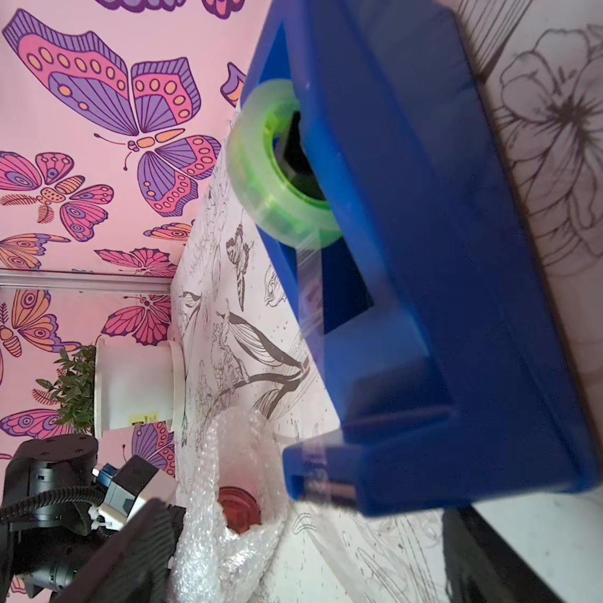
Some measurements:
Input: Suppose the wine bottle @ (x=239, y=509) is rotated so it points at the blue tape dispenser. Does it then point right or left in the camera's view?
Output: right
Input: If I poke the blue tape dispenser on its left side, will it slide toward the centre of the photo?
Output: no
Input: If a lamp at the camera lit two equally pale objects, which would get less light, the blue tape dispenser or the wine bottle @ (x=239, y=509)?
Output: the wine bottle
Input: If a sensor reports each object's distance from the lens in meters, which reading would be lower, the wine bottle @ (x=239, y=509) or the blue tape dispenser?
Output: the blue tape dispenser
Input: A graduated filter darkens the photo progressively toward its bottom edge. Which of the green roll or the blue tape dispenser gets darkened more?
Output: the blue tape dispenser
